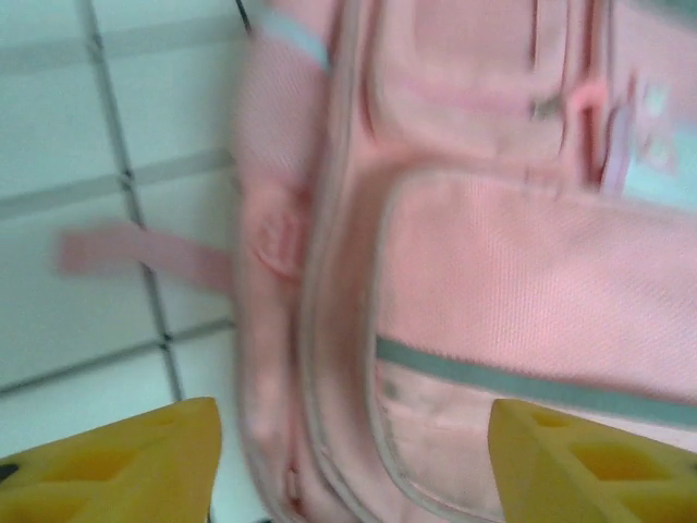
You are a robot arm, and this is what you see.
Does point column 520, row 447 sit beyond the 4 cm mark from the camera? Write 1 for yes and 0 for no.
1
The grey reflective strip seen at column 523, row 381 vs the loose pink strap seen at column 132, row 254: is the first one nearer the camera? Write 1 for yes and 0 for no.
1
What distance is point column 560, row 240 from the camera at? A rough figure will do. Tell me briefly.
Roughly 20 cm.
